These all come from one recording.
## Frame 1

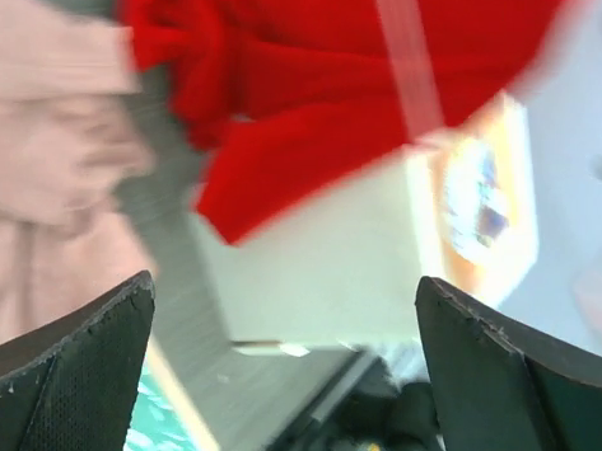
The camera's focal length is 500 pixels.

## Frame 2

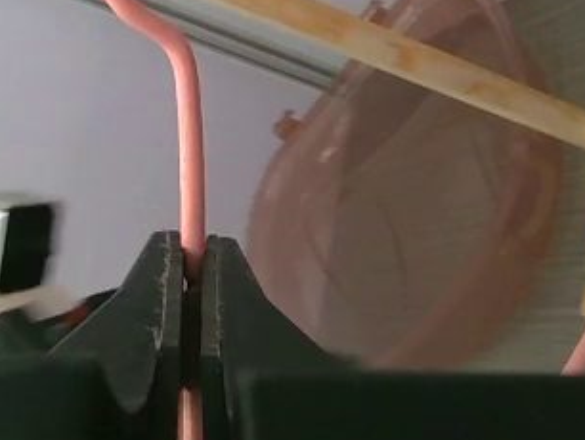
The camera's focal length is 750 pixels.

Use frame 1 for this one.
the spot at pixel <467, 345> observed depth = 4 in
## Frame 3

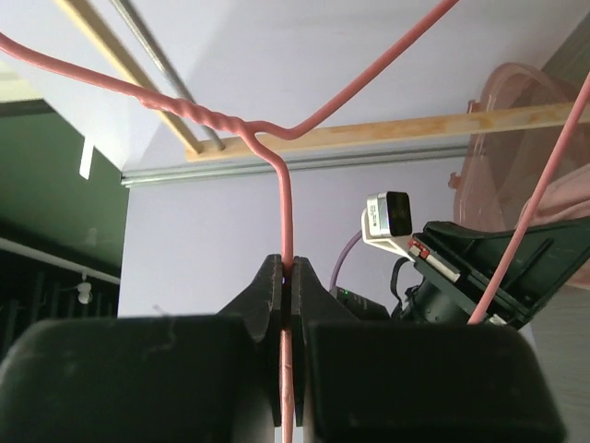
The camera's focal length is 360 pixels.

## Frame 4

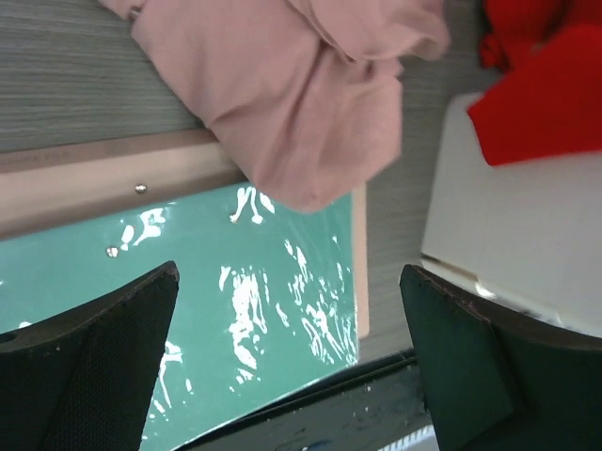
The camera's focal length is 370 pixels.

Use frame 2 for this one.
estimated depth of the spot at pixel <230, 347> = 3 in
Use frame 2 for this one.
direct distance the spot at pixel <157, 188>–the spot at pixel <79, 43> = 8 in
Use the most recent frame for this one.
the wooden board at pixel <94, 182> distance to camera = 10 in
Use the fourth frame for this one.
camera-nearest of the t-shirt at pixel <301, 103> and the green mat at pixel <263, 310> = The t-shirt
